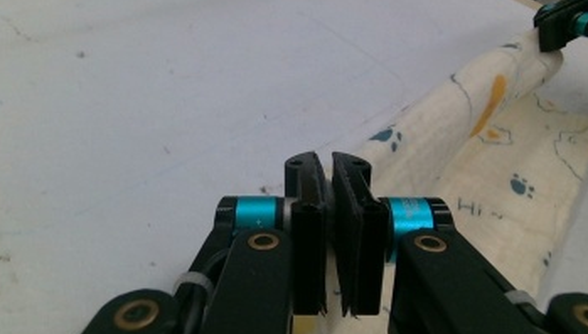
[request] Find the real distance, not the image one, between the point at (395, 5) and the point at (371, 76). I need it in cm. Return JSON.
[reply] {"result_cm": 15.5}
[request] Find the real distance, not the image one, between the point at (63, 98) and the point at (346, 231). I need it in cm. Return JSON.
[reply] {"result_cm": 19.8}
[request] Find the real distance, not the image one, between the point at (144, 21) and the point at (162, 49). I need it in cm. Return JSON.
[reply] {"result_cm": 4.1}
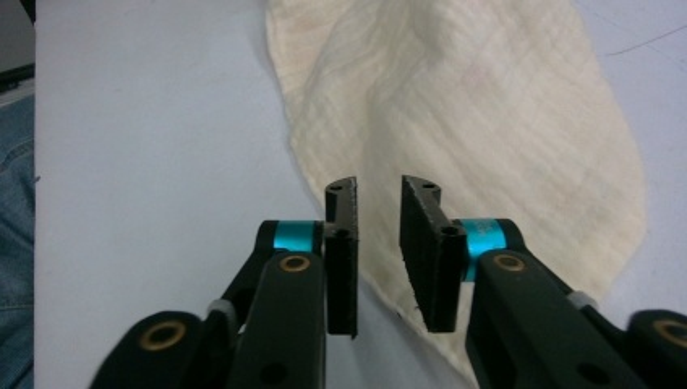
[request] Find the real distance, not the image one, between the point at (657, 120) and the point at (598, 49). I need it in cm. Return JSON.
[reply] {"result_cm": 4.9}
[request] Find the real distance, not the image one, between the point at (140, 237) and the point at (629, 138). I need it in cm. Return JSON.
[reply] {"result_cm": 21.1}
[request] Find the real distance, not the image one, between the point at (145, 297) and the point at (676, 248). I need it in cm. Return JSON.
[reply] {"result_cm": 19.4}
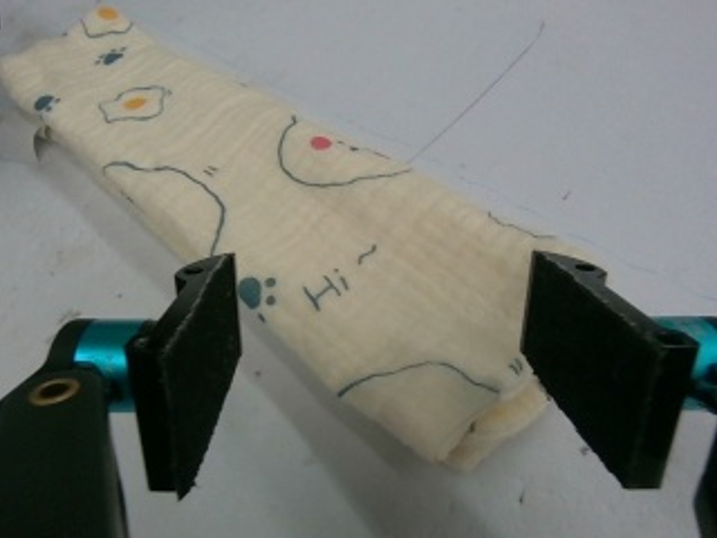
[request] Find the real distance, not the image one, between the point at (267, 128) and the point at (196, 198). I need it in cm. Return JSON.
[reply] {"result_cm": 3.8}
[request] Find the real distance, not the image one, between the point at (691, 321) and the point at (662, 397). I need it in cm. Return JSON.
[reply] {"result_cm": 1.8}
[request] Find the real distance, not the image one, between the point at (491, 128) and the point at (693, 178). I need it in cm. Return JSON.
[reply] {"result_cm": 6.9}
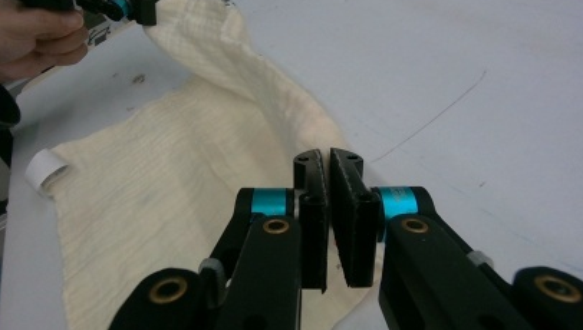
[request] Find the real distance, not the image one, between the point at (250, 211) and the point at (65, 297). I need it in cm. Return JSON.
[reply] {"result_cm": 21.8}
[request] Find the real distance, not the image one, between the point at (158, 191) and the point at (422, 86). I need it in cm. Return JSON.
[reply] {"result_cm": 22.5}
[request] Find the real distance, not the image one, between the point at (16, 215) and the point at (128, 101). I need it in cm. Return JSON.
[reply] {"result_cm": 15.5}
